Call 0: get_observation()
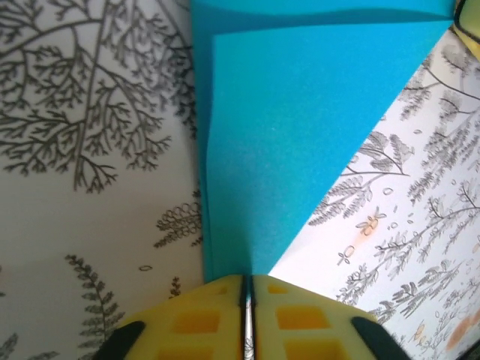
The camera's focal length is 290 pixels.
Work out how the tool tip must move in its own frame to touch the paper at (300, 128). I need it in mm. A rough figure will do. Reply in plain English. About 15 mm to the right, 48 mm up and 15 mm forward.
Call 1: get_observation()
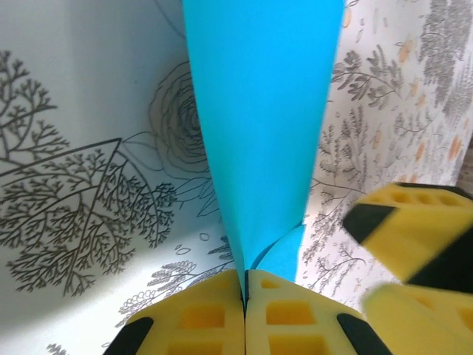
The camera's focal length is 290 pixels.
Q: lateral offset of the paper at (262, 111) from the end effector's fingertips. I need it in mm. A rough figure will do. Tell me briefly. 7 mm to the right or so.
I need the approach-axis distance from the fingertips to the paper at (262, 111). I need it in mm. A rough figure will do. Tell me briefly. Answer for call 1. Close to 39 mm.
